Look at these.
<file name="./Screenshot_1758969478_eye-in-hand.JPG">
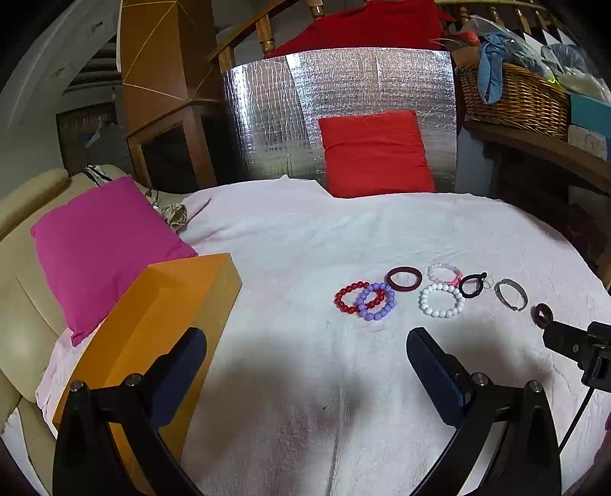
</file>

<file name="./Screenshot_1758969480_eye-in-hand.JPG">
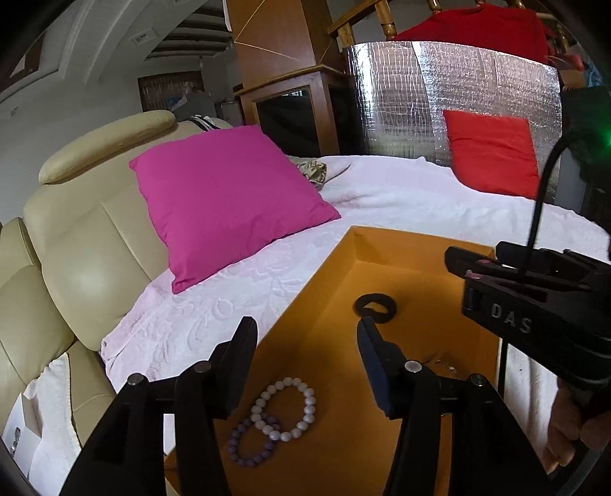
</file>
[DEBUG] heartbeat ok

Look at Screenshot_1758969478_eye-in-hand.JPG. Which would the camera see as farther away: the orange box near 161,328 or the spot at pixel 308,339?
The orange box near 161,328

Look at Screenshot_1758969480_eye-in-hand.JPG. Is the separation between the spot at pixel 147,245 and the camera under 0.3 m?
No

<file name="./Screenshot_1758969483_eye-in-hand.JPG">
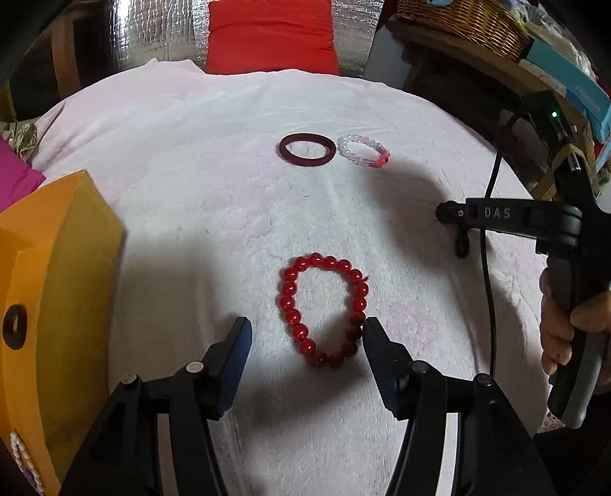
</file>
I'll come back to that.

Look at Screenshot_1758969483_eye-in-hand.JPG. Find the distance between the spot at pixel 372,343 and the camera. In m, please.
0.101 m

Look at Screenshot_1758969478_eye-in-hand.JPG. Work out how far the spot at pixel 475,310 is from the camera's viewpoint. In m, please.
0.251 m

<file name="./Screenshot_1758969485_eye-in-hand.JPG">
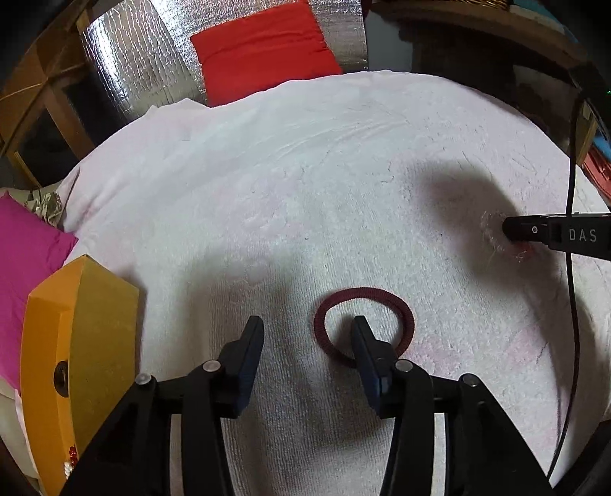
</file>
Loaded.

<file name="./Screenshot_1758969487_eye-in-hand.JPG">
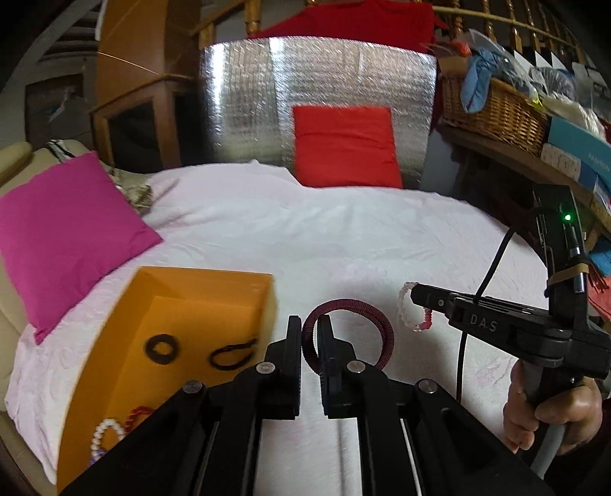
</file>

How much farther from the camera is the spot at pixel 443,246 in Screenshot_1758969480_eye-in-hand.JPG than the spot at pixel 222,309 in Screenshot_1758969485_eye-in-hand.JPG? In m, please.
0.108 m

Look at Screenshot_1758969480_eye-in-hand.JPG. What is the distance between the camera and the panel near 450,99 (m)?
0.654 m

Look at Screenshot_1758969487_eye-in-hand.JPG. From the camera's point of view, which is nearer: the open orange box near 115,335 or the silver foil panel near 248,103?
The open orange box

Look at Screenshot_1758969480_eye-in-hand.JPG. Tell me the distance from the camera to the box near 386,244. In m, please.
0.307 m

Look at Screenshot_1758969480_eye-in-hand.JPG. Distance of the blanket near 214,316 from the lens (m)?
0.327 m

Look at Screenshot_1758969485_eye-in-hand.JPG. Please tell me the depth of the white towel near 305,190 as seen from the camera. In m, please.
0.190 m

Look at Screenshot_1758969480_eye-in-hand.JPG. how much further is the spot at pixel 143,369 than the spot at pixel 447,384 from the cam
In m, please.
0.201 m

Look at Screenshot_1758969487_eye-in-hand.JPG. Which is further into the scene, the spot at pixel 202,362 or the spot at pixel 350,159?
The spot at pixel 350,159

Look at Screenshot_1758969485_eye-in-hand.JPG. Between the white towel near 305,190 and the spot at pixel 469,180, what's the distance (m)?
0.156 m

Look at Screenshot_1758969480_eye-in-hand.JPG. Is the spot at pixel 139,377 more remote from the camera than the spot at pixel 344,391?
No

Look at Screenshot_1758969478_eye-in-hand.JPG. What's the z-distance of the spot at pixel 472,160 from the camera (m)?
0.822 m

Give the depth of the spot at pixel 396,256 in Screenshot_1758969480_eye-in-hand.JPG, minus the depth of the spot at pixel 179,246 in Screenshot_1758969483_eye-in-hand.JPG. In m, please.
0.160 m

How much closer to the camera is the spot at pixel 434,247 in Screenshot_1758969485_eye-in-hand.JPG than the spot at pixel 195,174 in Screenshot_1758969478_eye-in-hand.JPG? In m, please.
0.718 m

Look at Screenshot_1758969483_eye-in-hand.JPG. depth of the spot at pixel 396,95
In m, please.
0.418 m

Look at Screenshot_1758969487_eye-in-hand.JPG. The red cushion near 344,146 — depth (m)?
0.779 m

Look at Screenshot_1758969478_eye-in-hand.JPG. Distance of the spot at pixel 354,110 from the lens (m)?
0.814 m

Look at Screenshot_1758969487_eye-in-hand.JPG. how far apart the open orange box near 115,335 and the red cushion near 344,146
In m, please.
0.856 m

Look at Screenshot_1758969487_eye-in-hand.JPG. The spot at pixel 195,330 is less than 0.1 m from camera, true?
No

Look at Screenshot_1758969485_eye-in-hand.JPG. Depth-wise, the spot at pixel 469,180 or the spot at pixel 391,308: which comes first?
The spot at pixel 391,308

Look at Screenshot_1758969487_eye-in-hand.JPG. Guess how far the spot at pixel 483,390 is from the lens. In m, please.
0.189 m

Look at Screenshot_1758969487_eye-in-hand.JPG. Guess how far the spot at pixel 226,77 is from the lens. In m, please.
0.715 m

